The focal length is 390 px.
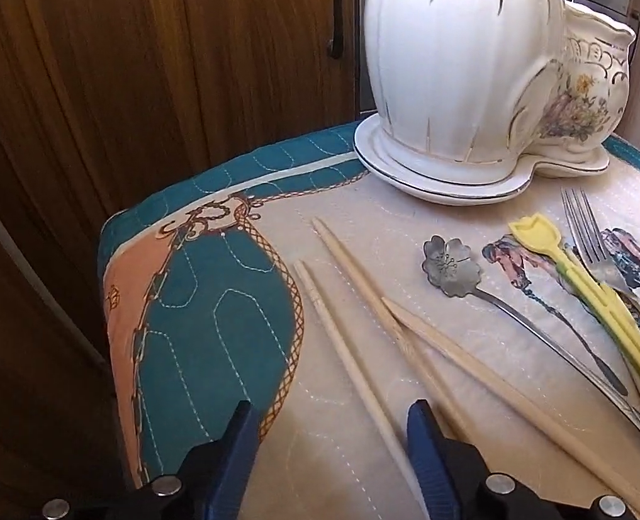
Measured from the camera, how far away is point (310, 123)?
1.508 ft

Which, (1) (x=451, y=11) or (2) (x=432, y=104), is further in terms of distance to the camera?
(2) (x=432, y=104)

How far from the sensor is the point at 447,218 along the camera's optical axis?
7.49 inches

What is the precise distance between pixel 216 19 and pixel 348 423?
1.275 ft

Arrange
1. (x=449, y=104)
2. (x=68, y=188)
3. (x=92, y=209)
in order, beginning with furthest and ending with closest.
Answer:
(x=92, y=209)
(x=68, y=188)
(x=449, y=104)

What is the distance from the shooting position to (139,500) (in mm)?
62

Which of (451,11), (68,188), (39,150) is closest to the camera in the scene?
(451,11)

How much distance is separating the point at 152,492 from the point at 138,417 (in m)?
0.069

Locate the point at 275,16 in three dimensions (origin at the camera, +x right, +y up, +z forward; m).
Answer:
(-0.047, 0.263, 0.353)

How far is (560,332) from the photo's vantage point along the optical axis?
140 millimetres

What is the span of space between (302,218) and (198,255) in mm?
53

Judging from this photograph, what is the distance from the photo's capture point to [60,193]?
37.5 centimetres

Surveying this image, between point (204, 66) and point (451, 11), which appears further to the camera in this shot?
point (204, 66)

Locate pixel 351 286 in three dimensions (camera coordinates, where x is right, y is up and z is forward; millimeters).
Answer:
(13, -11, 160)

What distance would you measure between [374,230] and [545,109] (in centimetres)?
10.4

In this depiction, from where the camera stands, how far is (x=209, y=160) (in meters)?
0.441

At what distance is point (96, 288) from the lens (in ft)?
1.569

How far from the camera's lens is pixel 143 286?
0.165m

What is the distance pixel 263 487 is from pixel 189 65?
39.3 centimetres

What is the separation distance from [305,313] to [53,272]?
445 mm

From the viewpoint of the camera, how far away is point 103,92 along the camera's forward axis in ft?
1.088

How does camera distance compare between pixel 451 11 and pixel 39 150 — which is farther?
pixel 39 150

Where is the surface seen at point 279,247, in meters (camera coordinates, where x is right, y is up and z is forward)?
(-0.018, 0.006, 0.175)
